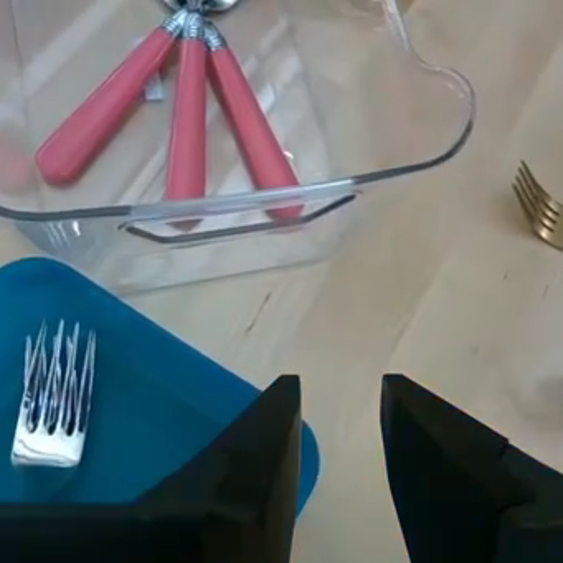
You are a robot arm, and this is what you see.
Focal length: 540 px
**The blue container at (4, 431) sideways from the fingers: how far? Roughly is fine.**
Left by 13 cm

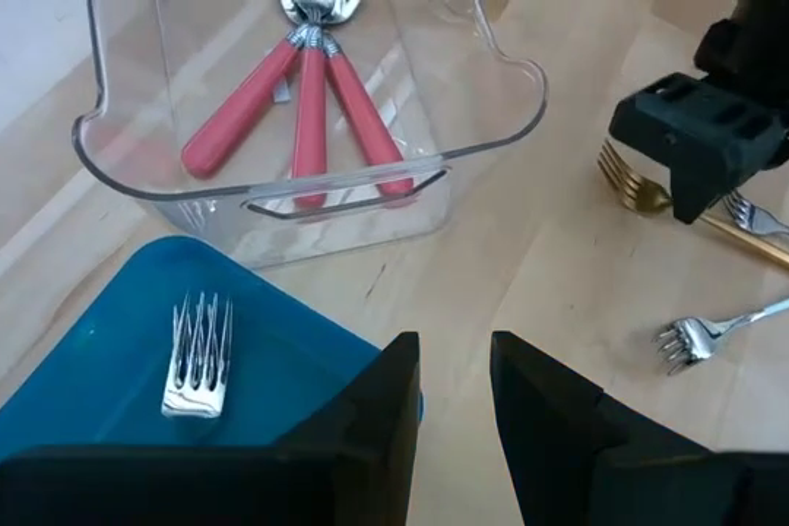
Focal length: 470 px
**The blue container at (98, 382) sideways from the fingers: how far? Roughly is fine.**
Left by 14 cm

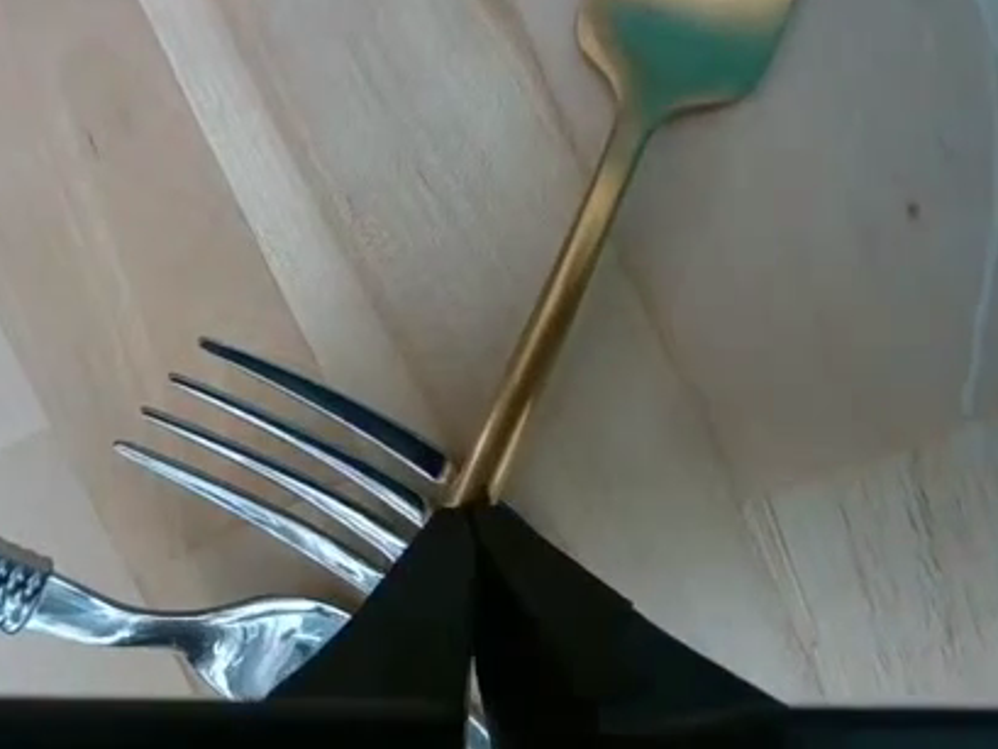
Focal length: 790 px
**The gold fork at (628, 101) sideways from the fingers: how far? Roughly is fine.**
Right by 2 cm

